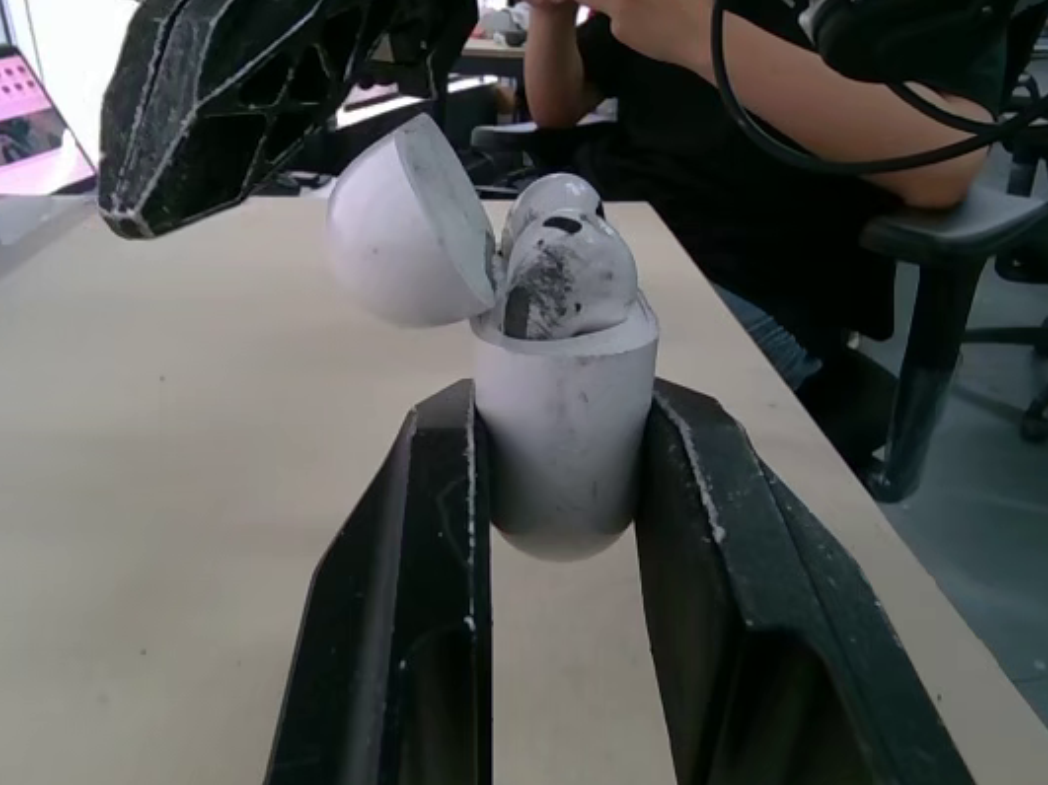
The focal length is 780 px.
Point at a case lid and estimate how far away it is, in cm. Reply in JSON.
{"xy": [413, 221], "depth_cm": 7.2}
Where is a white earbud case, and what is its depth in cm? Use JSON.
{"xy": [561, 434], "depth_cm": 7.8}
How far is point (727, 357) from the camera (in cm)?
34.6
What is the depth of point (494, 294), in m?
0.079
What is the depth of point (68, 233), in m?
0.495
